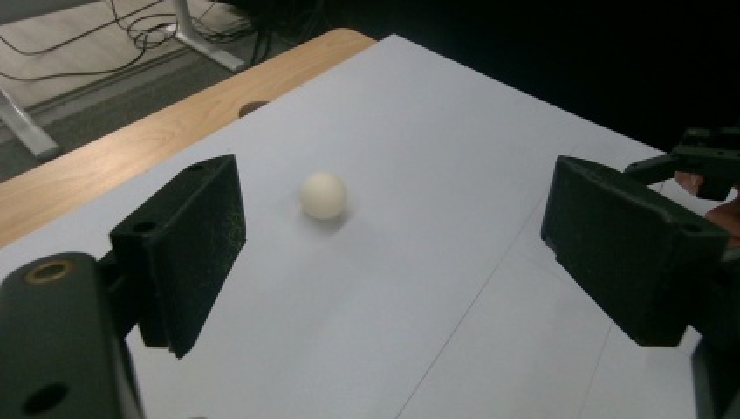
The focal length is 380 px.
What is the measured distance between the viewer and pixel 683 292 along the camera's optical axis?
69mm

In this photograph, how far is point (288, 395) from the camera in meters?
0.23

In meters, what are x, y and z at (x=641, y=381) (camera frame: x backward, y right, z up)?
(-0.262, 0.190, -0.120)

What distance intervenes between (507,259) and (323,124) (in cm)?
23.3

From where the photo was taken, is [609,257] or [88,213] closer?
[609,257]

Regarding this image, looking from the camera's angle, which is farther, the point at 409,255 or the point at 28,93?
the point at 28,93

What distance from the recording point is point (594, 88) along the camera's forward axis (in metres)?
0.97

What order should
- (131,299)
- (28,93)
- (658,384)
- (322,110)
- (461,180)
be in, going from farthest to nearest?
(28,93)
(322,110)
(461,180)
(658,384)
(131,299)

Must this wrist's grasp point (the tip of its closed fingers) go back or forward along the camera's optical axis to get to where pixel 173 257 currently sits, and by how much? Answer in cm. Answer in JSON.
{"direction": "back", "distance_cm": 3.8}

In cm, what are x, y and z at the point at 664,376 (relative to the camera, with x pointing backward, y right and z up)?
(-26.6, 20.8, -11.8)

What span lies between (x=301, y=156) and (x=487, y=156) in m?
0.20

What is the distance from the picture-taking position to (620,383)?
0.26 meters

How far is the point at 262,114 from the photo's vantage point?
41.4cm

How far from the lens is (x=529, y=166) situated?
0.40 m

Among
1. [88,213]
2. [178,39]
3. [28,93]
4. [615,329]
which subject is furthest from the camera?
[178,39]

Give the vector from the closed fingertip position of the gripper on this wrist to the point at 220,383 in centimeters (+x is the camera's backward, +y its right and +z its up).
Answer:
(-12.8, -9.8, -11.3)

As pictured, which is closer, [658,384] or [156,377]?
[156,377]

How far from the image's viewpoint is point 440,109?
454 mm

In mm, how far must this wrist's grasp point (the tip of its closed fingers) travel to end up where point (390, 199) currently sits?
244

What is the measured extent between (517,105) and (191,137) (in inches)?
15.33

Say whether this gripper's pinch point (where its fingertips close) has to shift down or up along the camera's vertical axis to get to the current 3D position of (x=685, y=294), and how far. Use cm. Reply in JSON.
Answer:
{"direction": "down", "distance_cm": 2.0}

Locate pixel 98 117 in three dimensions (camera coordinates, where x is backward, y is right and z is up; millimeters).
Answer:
(-1407, -1015, 344)

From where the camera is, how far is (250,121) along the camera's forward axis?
405 mm

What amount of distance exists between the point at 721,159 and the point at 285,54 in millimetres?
501

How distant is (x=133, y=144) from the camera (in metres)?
0.40

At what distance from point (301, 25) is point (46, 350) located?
6.298 feet

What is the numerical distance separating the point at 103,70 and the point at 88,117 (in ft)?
1.12
